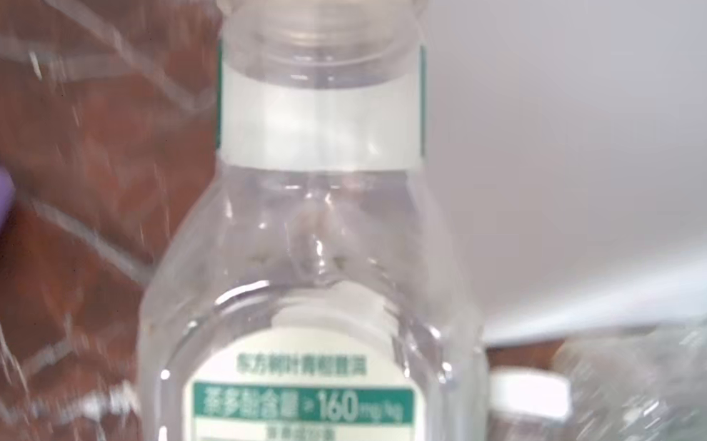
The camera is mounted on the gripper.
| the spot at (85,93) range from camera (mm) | 302 |
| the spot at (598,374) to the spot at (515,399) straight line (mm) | 45 |
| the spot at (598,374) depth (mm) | 255 |
